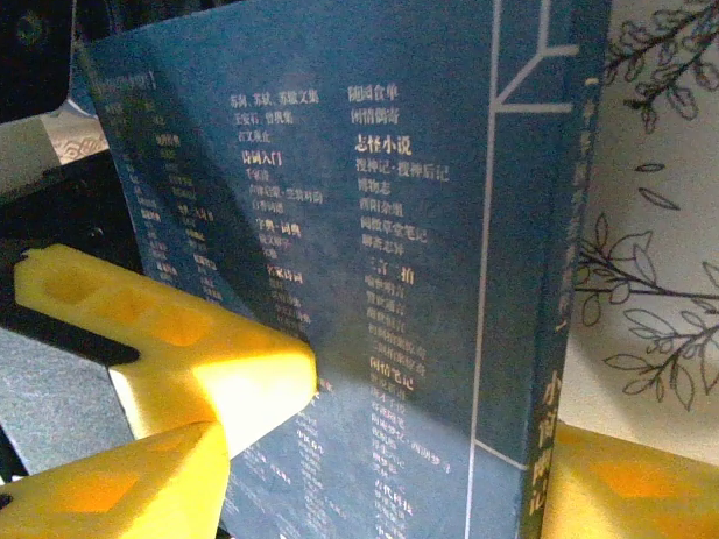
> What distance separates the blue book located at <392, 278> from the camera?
7.1 cm
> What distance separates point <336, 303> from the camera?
8.4 cm
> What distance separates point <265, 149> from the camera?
8.1 cm
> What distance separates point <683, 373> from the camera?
6.8 cm
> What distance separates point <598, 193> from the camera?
7.0 cm
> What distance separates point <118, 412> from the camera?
8.3 cm
